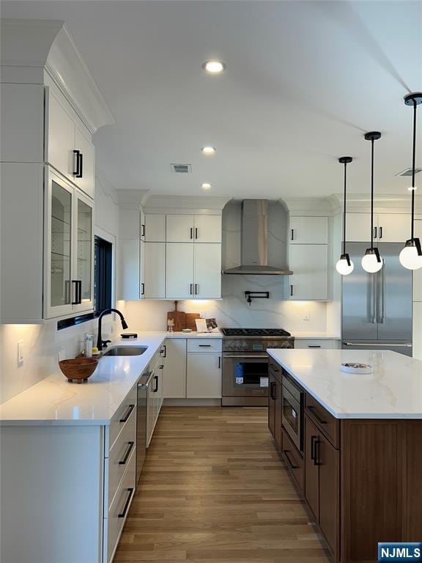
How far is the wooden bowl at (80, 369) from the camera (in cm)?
238.3
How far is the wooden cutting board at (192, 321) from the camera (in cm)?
540.2
